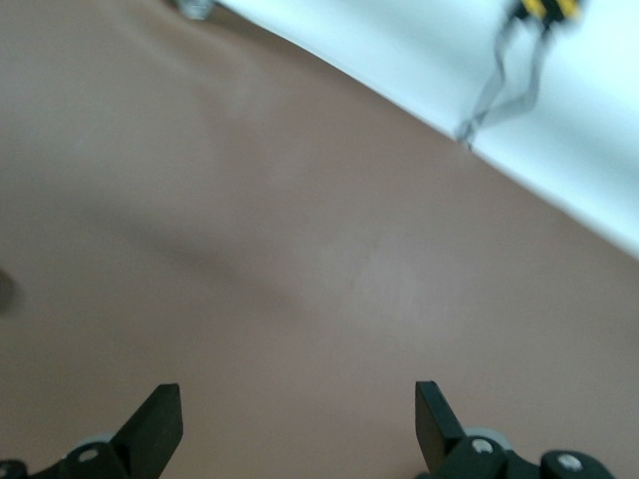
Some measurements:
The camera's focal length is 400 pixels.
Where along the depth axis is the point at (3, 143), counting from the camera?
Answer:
22.9 in
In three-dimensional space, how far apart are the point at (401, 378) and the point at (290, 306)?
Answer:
7.9 in
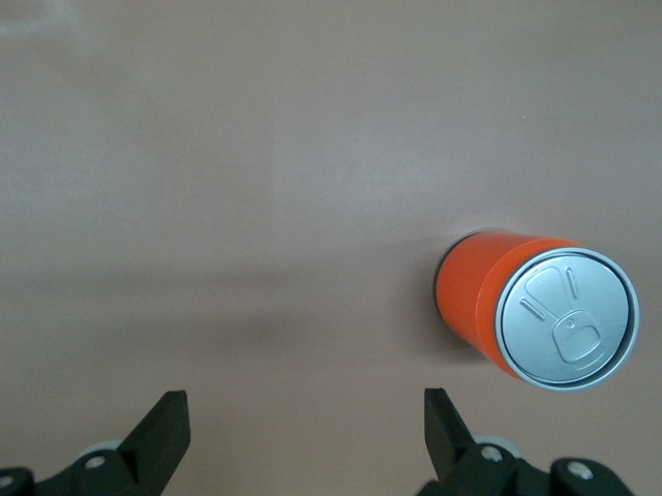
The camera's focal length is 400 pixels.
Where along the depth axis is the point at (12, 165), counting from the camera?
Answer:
23.5 in
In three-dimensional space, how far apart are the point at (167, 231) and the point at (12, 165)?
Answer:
9.8 in
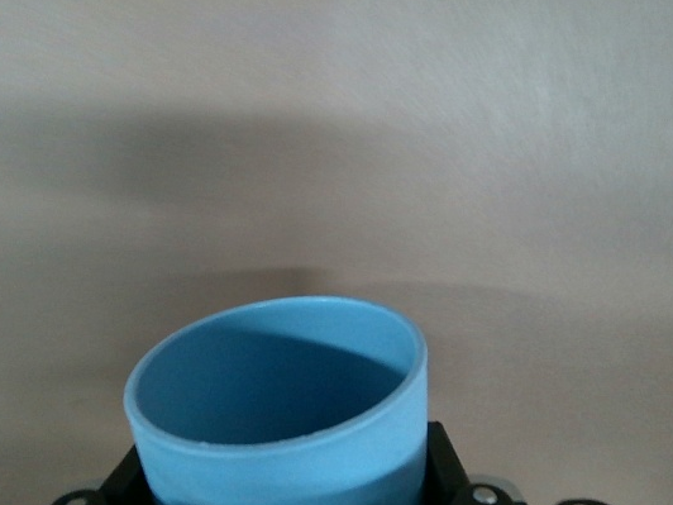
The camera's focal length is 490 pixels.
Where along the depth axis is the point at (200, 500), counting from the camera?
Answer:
3.9 in
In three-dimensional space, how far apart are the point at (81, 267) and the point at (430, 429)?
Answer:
5.9 in
